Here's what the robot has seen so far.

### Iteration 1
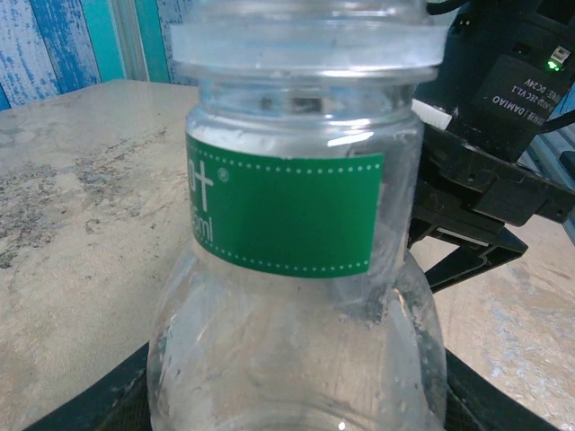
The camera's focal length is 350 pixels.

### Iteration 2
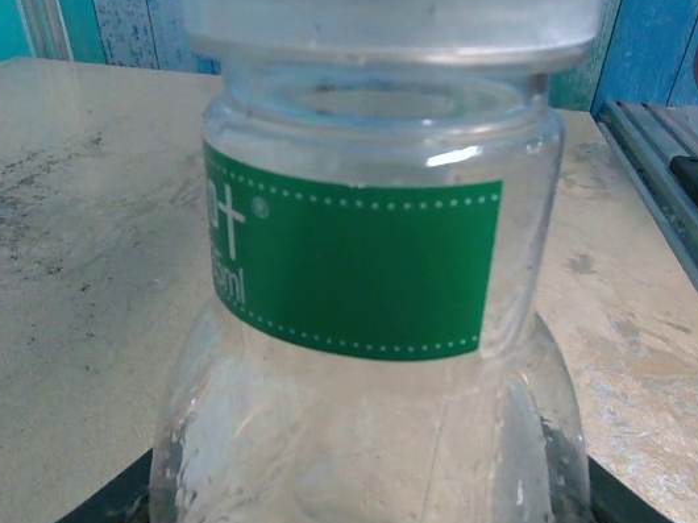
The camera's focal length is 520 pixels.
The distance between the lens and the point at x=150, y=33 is 68.3cm.
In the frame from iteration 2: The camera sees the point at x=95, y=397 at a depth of 19.8cm.
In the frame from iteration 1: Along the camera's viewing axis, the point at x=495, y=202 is 13.3cm out.
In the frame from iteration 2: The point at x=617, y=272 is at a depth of 28.4cm.
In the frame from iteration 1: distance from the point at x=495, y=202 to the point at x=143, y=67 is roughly 78.3cm
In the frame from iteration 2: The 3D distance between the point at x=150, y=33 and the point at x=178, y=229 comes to 49.8cm.
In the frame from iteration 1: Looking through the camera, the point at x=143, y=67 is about 73.8cm away.
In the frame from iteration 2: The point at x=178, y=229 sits 30.7cm from the camera.
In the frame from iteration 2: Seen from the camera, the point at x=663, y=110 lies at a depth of 56.8cm.
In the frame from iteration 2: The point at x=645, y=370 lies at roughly 21.8cm from the camera.
